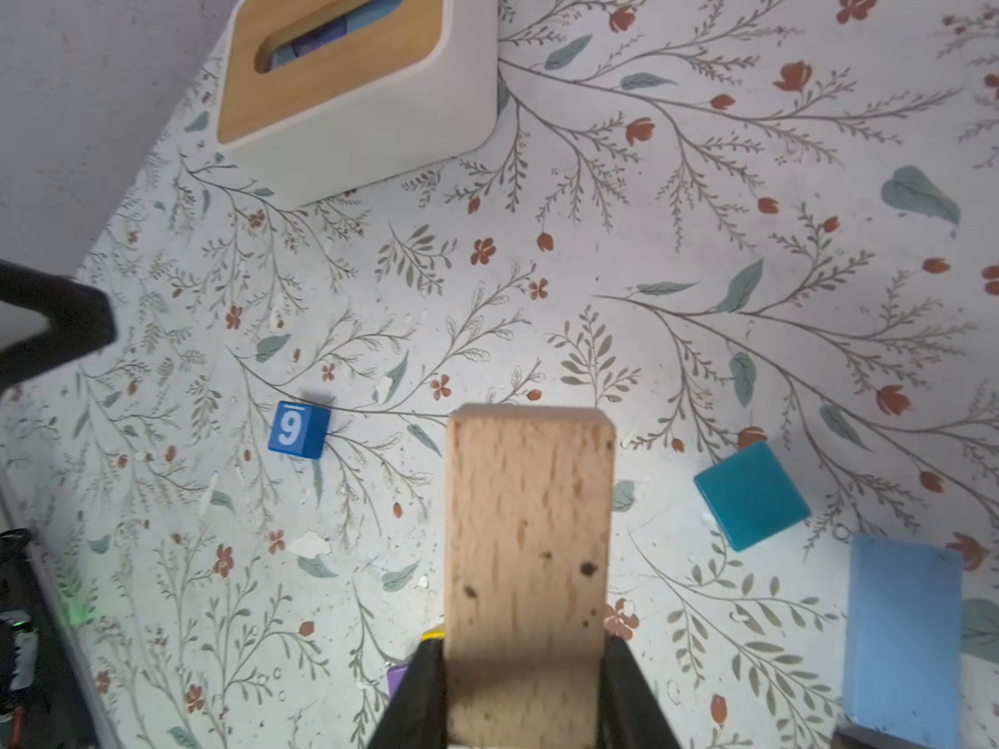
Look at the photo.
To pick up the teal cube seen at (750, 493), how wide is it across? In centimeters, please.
3.0 centimeters
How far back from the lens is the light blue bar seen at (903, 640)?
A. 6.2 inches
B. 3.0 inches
A. 6.2 inches
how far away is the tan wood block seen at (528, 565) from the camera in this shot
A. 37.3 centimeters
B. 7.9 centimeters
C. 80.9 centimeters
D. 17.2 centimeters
B. 7.9 centimeters
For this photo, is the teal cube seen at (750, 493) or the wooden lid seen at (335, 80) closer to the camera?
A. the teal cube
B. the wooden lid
A. the teal cube
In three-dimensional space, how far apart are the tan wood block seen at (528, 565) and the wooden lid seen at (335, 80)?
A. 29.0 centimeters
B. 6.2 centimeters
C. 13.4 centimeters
A. 29.0 centimeters
